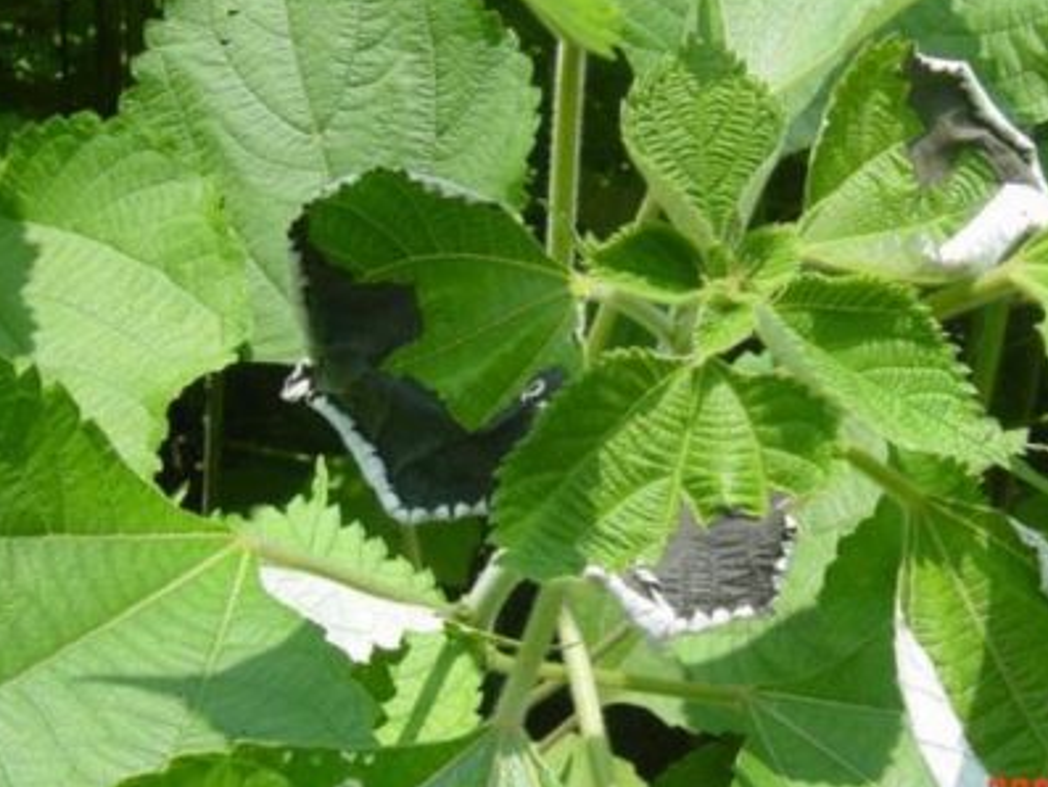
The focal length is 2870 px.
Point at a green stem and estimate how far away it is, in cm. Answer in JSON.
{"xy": [634, 682], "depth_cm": 63.9}
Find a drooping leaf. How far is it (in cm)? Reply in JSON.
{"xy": [331, 91], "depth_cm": 65.9}
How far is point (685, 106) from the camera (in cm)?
52.3
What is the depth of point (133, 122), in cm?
65.0
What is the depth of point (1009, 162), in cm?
55.0
